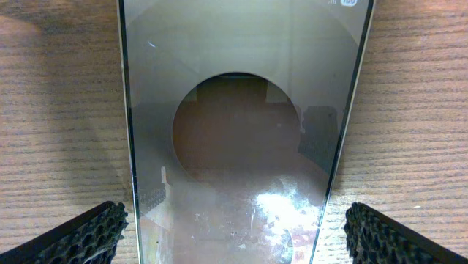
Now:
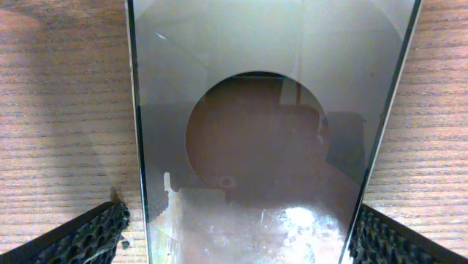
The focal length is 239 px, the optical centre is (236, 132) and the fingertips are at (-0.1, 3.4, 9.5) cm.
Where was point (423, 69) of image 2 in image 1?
[381, 70]
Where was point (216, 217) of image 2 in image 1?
[201, 206]
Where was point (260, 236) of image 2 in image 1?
[242, 222]
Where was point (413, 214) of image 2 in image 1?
[380, 201]
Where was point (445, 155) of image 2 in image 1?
[404, 147]
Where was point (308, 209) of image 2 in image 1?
[285, 196]
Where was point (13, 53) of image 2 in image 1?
[12, 56]
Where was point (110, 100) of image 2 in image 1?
[103, 99]
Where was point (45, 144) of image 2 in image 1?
[41, 141]
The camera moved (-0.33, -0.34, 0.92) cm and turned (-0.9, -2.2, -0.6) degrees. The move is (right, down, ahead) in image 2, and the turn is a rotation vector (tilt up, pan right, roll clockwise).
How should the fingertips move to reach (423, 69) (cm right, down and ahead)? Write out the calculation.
Match in image 1: (381, 70)
Lens distortion: small
Corrected for the turn = (381, 70) rotated by (0.9, 2.2, 0.6) degrees = (395, 66)
Shift in x = 395 - 423 = -28 px
Pixels from centre = 395 - 236 = 159 px
Depth = (focal length · move right - pixels from centre · move ahead) / shift = (239 · (-0.33) - 159 · 0.92) / (-28) = (-78.87 - 146.28) / (-28) = -225.15 / (-28) = 8.0 cm
Right of the camera = (x - centre x) · depth / focal length = (423 - 236) · 8.0 / 239 = 6.3 cm
Down from the camera = (y - centre y) · depth / focal length = (69 - 132) · 8.0 / 239 = -2.1 cm
From the fingertips = (right, down, depth) - fingertips = (6.3, -2.1, 8.0) - (-0.1, 3.4, 9.5) = (6.4, -5.5, -1.5) cm
Between the fingers? no
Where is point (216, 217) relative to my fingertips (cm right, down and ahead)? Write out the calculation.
Match in image 1: (201, 206)
Lens distortion: small
Corrected for the turn = (201, 206) rotated by (0.9, 2.2, 0.6) degrees = (210, 201)
Shift in y = 201 - 217 = -16 px
Pixels from centre = 201 - 132 = 69 px
Depth = (focal length · move down - pixels from centre · move ahead) / shift = (239 · (-0.34) - 69 · 0.92) / (-16) = (-81.26 - 63.48) / (-16) = -144.74 / (-16) = 9.0 cm
Right of the camera = (x - centre x) · depth / focal length = (216 - 236) · 9.0 / 239 = -0.8 cm
Down from the camera = (y - centre y) · depth / focal length = (217 - 132) · 9.0 / 239 = 3.2 cm
From the fingertips = (right, down, depth) - fingertips = (-0.8, 3.2, 9.0) - (-0.1, 3.4, 9.5) = (-0.7, -0.2, -0.5) cm
Between the fingers? yes
